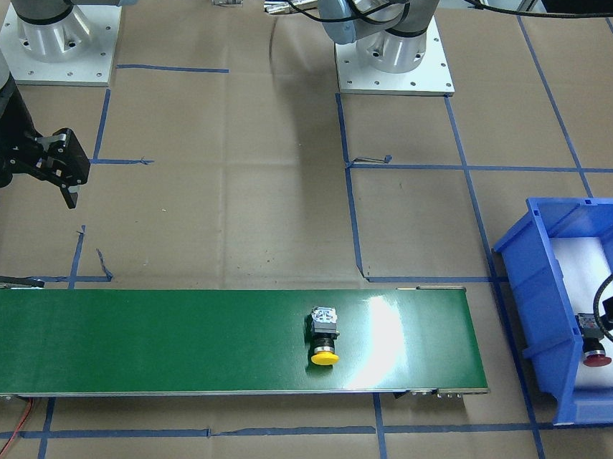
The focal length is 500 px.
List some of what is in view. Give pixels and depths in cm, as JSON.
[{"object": "red black conveyor wire", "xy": [29, 399], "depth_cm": 72.1}]
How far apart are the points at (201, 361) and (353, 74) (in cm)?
69.3
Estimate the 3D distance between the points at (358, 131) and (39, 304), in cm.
67.5
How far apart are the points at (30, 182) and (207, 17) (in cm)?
55.4
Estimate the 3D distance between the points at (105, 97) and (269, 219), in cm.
44.5
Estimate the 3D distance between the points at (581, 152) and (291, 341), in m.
0.752
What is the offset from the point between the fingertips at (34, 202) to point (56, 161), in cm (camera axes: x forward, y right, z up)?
-4.3, 4.4, 4.4
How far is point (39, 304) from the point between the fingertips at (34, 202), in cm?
23.6
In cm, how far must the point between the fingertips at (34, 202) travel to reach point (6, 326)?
26.1
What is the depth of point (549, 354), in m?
0.761
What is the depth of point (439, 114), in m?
1.065
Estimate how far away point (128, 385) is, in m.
0.695
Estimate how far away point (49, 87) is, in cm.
104.4
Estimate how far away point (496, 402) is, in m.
0.775
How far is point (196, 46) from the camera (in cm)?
113.3
